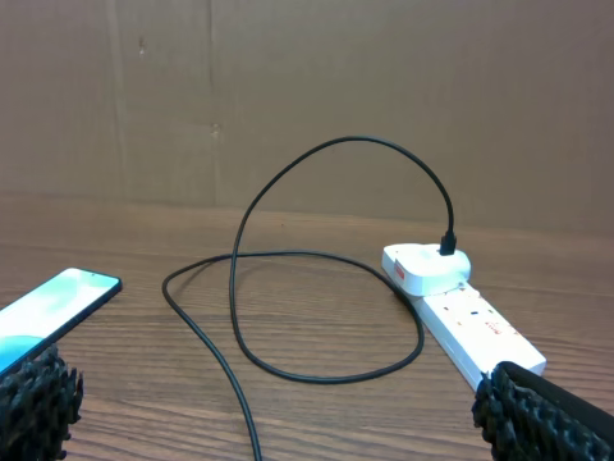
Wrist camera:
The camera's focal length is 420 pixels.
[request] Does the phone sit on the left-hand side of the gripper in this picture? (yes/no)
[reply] Yes
